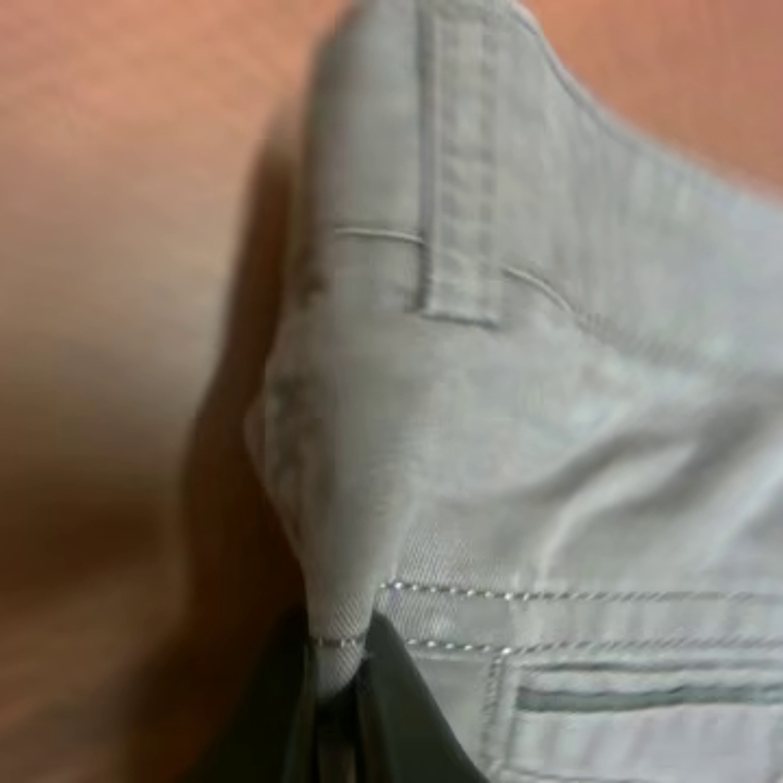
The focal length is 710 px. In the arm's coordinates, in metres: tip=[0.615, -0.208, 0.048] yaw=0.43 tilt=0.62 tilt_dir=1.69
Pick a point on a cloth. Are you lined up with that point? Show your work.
Cloth: pixel (642, 414)
Spot straight below the gripper: (283, 594)
Gap right in the picture ~ 0.072 m
Gap up in the picture ~ 0.036 m
Picture right, in the arm's axes = (cos(yaw), sin(yaw)) = (cos(0.43), sin(0.43)) = (0.909, 0.417)
Picture up, in the arm's axes = (-sin(yaw), cos(yaw)) = (-0.417, 0.909)
Move = gap right * picture right + gap up * picture up = 0.072 * (0.909, 0.417) + 0.036 * (-0.417, 0.909) = (0.050, 0.063) m
Target = tip + move = (0.615, -0.208) + (0.050, 0.063) = (0.665, -0.145) m
Length of the move = sqrt(0.050**2 + 0.063**2) = 0.080 m
Lined up (within 0.02 m)? 0.080 >= 0.02, so no
